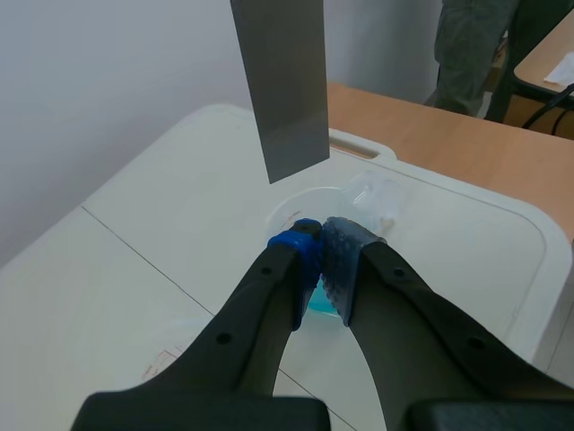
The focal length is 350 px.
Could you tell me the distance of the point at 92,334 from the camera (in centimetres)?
37.3

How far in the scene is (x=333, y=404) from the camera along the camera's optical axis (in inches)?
11.13

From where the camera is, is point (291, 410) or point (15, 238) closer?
point (291, 410)

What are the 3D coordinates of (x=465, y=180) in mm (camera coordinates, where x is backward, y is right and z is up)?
(-675, 339, 81)

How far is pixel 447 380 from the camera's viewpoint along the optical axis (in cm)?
6.5

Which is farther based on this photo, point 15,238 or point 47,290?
point 15,238

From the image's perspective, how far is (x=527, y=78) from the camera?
840 millimetres

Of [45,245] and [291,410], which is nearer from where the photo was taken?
[291,410]

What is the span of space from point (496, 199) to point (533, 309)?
4.82 inches

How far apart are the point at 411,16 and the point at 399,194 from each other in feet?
4.124

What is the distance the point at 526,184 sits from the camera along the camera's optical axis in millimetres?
638

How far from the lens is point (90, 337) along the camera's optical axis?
1.220 ft

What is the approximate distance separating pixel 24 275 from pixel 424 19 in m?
1.607

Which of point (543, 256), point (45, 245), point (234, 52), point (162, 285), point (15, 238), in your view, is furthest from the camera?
point (234, 52)

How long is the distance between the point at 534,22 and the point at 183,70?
99.0 centimetres

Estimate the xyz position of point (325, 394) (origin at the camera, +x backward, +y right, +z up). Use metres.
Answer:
(-0.289, 0.029, -0.142)

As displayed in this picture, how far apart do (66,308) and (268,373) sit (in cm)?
41.1

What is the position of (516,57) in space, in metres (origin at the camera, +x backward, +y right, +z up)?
(-0.982, 0.638, 0.466)

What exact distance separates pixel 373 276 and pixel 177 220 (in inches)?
15.48

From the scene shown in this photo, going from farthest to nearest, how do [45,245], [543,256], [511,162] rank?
[511,162] > [45,245] > [543,256]

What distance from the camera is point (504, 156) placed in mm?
688

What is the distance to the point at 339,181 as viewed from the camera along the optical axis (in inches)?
17.00

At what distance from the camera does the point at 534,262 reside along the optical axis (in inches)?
12.57
